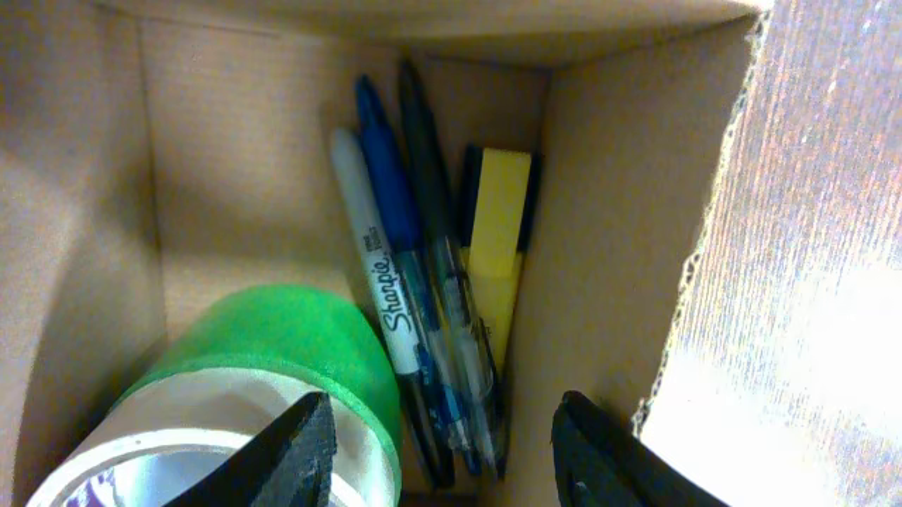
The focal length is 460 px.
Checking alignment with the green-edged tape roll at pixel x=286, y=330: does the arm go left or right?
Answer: Left, as far as I can tell.
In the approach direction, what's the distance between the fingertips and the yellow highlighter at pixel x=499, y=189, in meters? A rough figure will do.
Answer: Roughly 0.07 m.
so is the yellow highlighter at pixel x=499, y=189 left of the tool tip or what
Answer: No
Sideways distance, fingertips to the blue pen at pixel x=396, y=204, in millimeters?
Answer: Looks like 18 mm to the left.
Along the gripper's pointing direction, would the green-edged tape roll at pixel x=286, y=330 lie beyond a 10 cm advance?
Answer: No
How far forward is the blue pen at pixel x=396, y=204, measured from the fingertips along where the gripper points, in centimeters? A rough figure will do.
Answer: Around 8 cm to go.
